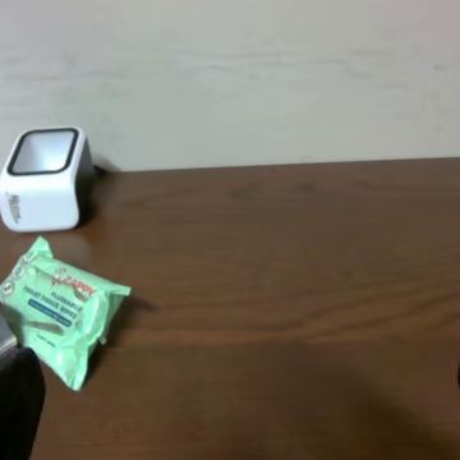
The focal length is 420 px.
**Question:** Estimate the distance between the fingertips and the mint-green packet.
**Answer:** 25.6cm

